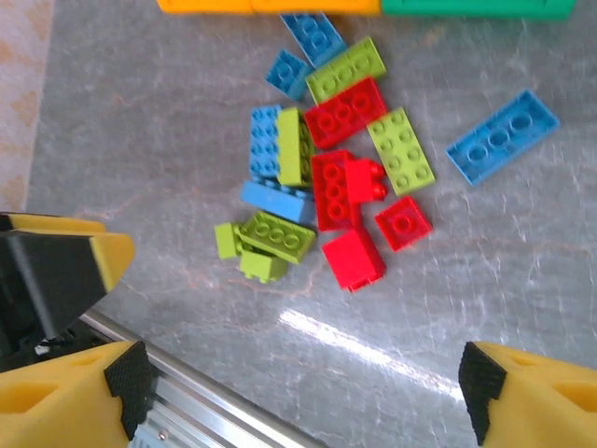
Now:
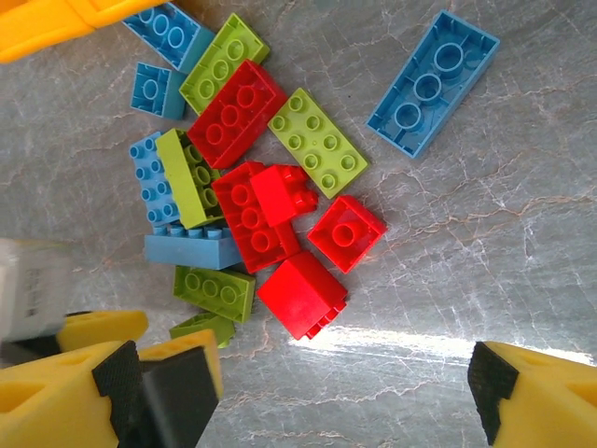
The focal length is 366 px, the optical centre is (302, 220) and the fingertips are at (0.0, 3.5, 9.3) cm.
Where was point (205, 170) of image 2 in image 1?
[306, 145]
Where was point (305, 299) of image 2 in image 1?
[358, 262]
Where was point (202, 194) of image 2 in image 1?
[302, 163]
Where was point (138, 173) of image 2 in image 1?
[252, 130]
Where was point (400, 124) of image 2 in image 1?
[469, 158]
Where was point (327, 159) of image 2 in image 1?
[406, 165]
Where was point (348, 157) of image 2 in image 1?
[422, 169]
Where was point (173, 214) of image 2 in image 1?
[272, 170]
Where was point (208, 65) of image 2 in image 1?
[335, 68]
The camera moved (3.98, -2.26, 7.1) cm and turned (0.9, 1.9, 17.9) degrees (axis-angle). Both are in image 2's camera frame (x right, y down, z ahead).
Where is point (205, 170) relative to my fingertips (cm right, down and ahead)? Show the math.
Same point in image 1: (306, 145)
Lens distortion: small
Corrected for the turn = (306, 145) rotated by (-0.9, -1.9, -17.9) degrees = (272, 155)
Parallax in x = 272 - 205 = 67 px
Pixels from centre = 272 - 302 = -30 px
Depth = (focal length × move right - pixels from centre × move ahead) / parallax = (366 × 3.98 - (-30) × 7.1) / 67 = (1456.68 - (-213)) / 67 = 1669.68 / 67 = 24.9 cm
Right of the camera = (x - centre x) × depth / focal length = (205 - 302) × 24.9 / 366 = -6.6 cm
Down from the camera = (y - centre y) × depth / focal length = (170 - 220) × 24.9 / 366 = -3.4 cm
Offset = (right, down, depth) - fingertips = (-6.6, -3.4, 24.9) - (0.0, 3.5, 9.3) = (-6.6, -6.9, 15.6) cm
Between the fingers? no
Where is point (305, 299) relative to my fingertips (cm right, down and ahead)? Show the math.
Same point in image 1: (358, 262)
Lens distortion: small
Corrected for the turn = (358, 262) rotated by (-0.9, -1.9, -17.9) degrees = (357, 250)
Parallax in x = 357 - 305 = 52 px
Pixels from centre = 357 - 302 = 55 px
Depth = (focal length × move right - pixels from centre × move ahead) / parallax = (366 × 3.98 - 55 × 7.1) / 52 = (1456.68 - 390.5) / 52 = 1066.18 / 52 = 20.5 cm
Right of the camera = (x - centre x) × depth / focal length = (305 - 302) × 20.5 / 366 = 0.2 cm
Down from the camera = (y - centre y) × depth / focal length = (299 - 220) × 20.5 / 366 = 4.4 cm
Offset = (right, down, depth) - fingertips = (0.2, 4.4, 20.5) - (0.0, 3.5, 9.3) = (0.2, 0.9, 11.2) cm
Between the fingers? no
